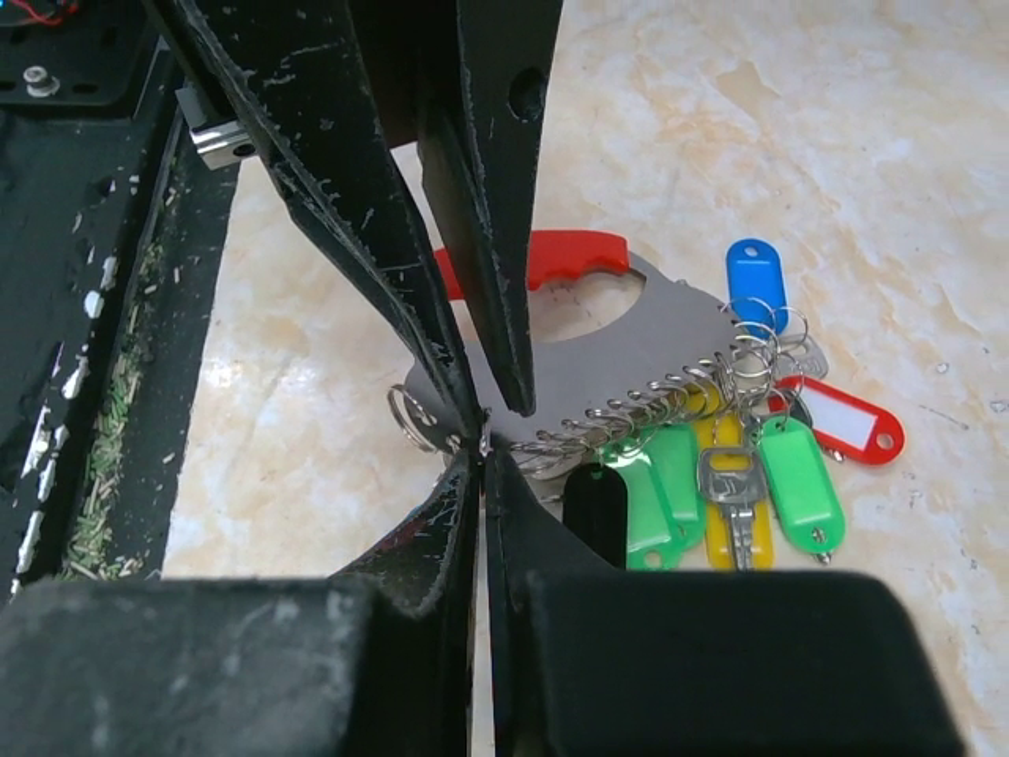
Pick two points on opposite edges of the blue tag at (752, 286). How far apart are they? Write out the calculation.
True size ≈ 2.3 cm
Edges: (728, 290), (782, 283)
Size in pixels = √((782 − 728)² + (290 − 283)²) = 54 px
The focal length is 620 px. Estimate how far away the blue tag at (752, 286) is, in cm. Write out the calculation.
Distance from the camera = focal length × true size ÷ size in pixels = 620 × 2.3 ÷ 54 = 26.4 cm
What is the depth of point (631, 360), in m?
0.209
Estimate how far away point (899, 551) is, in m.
0.214
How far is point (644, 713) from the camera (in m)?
0.030
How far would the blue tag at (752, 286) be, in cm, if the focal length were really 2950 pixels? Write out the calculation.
Distance from the camera = focal length × true size ÷ size in pixels = 2950 × 2.3 ÷ 54 = 125.6 cm
